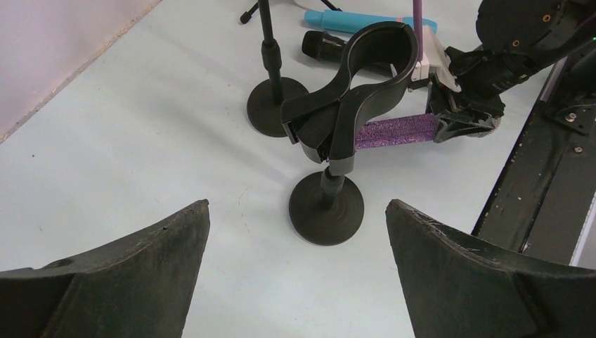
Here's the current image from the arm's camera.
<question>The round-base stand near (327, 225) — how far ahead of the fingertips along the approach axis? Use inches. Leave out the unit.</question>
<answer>5.3</answer>
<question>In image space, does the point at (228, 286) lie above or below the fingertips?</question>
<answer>Below.</answer>
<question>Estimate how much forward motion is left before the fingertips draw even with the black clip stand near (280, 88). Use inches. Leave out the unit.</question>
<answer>12.2</answer>
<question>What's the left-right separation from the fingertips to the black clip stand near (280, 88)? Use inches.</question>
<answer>1.1 to the left</answer>
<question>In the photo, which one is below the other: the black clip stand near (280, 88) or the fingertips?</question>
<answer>The fingertips.</answer>
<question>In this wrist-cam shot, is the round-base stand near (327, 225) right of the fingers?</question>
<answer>Yes.</answer>
